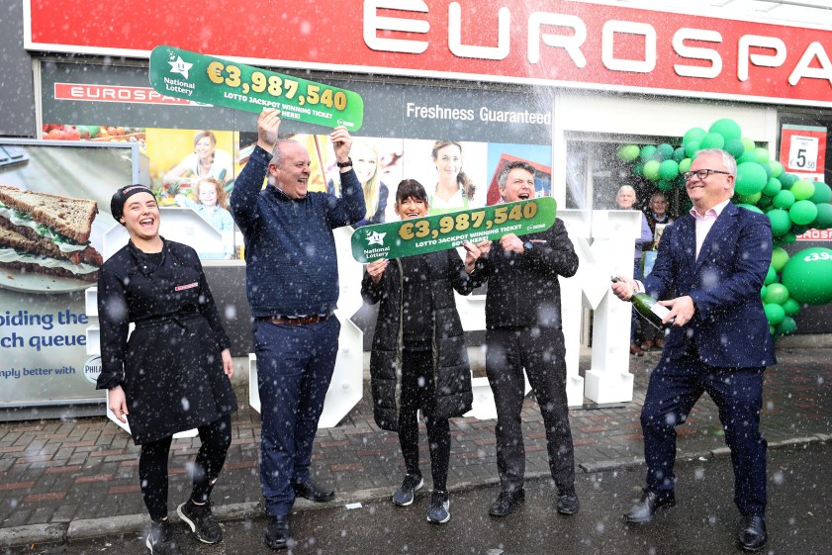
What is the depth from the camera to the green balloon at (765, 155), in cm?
798.8
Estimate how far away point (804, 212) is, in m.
7.79
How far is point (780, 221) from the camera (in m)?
7.82
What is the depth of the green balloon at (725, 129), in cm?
796.9
